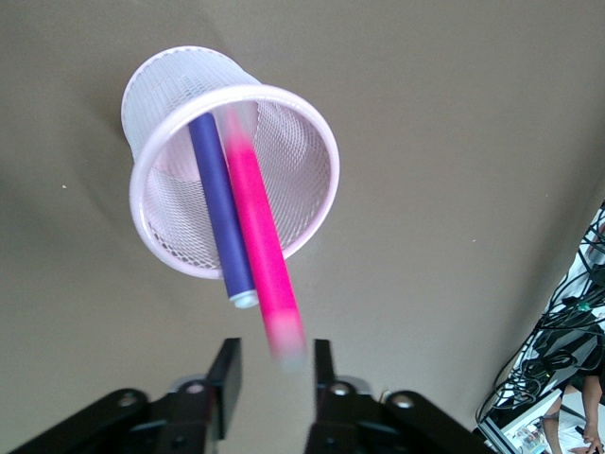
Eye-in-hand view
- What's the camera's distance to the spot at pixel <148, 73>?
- 18.5 centimeters
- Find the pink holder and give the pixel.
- <326, 161>
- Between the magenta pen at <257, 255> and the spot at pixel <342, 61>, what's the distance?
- 16.5 centimeters
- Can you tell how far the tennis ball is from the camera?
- I can't see the tennis ball here.
